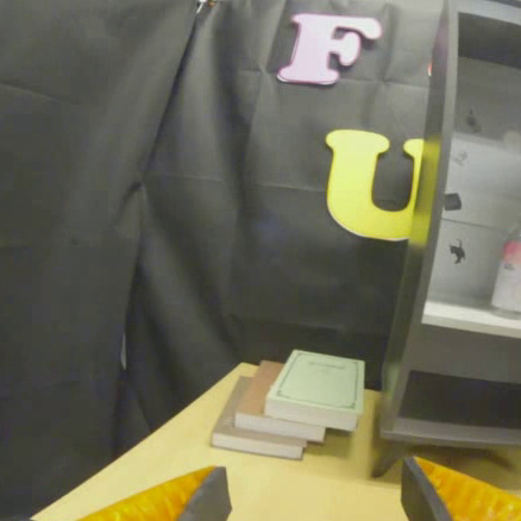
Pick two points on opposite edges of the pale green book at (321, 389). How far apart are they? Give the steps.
Actual size ≈ 18.6 cm
Opposite edges: (275, 382), (363, 397)
Apparent size = √((363 - 275)² + (397 - 382)²) = 89 px
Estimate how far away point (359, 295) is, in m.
1.052
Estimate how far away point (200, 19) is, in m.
1.072
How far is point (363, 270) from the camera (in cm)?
104.1
